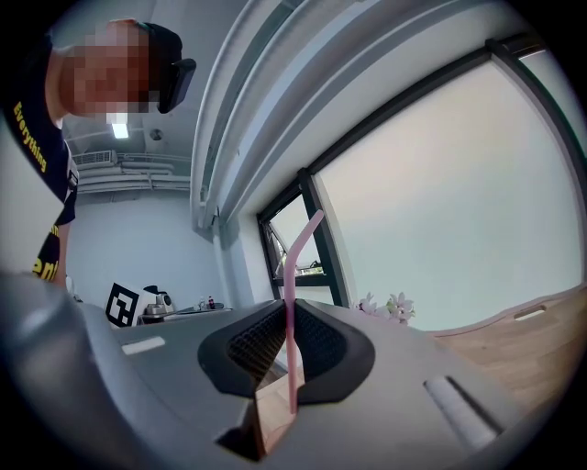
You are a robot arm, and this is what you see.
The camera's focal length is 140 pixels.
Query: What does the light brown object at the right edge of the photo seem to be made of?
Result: It seems to be made of wood.
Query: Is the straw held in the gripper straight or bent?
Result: The straw is bent near its top.
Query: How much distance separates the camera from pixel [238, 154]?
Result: 101.2 cm.
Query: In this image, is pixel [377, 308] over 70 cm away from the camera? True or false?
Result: False.
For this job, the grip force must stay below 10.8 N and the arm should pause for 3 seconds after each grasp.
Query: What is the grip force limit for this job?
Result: The grip force must stay below 10.8 N.
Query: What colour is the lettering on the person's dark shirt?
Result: Yellow
